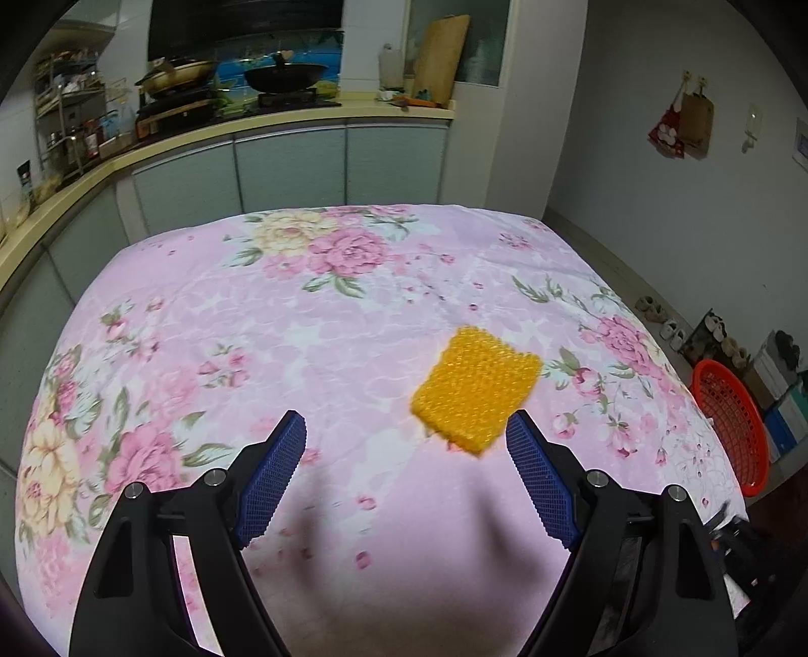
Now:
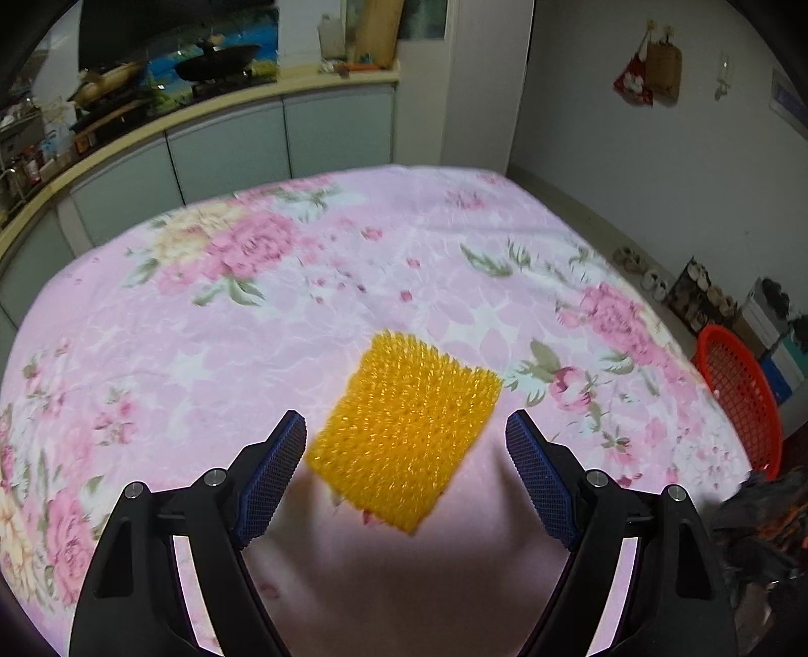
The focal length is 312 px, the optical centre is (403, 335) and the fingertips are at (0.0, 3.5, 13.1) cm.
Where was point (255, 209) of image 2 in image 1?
[348, 224]
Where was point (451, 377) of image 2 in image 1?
[510, 357]
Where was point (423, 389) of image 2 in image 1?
[492, 364]
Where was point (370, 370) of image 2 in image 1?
[457, 348]
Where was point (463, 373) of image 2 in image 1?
[518, 355]
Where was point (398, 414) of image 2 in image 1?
[475, 377]
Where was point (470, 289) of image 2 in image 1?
[519, 308]
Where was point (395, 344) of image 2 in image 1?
[473, 333]
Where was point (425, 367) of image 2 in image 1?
[493, 350]
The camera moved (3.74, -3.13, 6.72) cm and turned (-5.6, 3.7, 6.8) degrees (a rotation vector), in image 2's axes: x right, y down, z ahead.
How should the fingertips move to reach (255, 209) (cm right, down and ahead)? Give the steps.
Match in image 1: (348, 224)
Lens distortion: too large to triangulate
Depth ~ 25.1 cm
Right of the camera ~ -13.8 cm
Down from the camera ~ -11.7 cm
Offset = (right, down, depth) - fingertips = (-13.8, -11.7, 25.1) - (0.0, 3.5, 13.1) = (-13.8, -15.2, 12.0) cm
Would closing now pinch that exact spot? no
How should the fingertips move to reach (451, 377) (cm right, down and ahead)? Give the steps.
Match in image 1: (510, 357)
Lens distortion: small
Without the rotation = (510, 357) rotated by (5.6, -3.7, -6.8) degrees = (488, 315)
Parallax in y = 315 - 377 = -62 px
Pixels from centre = 315 - 335 = -20 px
Depth = (focal length * move down - pixels from centre * move ahead) / parallax = (312 * (-3.13) - (-20) * 6.72) / (-62) = (-976.56 - (-134.4)) / (-62) = -842.16 / (-62) = 13.6 cm
Right of the camera = (x - centre x) * depth / focal length = (451 - 403) * 13.6 / 312 = 2.1 cm
Down from the camera = (y - centre y) * depth / focal length = (377 - 335) * 13.6 / 312 = 1.8 cm
Offset = (right, down, depth) - fingertips = (2.1, 1.8, 13.6) - (0.0, 3.5, 13.1) = (2.1, -1.7, 0.5) cm
Would closing now pinch that exact spot? maybe
